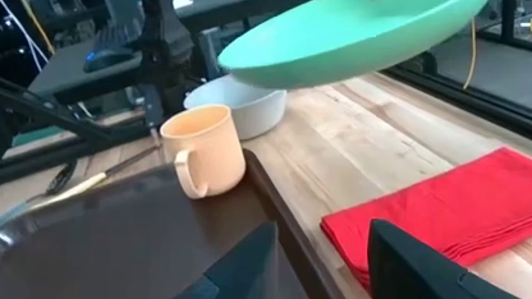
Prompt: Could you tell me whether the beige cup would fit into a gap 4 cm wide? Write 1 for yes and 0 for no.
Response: 0

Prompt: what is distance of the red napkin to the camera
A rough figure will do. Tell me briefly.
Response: The estimated depth of the red napkin from the camera is 37 cm.

